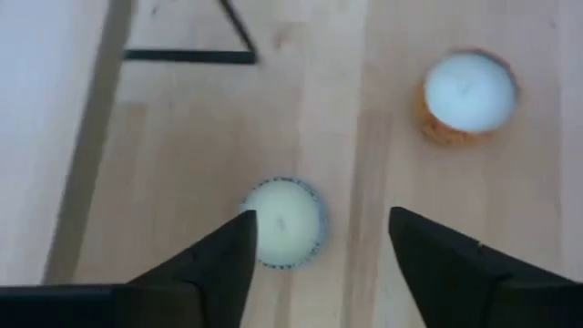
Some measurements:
[request] Judging by depth only, is point (177, 219) nearer to the viewer than point (393, 309)?
A: Yes
B: No
[reply] B
[request] What's the distance to the small round candle at pixel (282, 223) from the camera position?
A: 7.7 inches
B: 4.1 inches
[reply] A
[request] Using depth, how far is point (107, 193) from the small round candle at pixel (282, 223)?
A: 25.0 inches
B: 6.5 inches
C: 12.7 inches
D: 3.3 inches
[reply] B
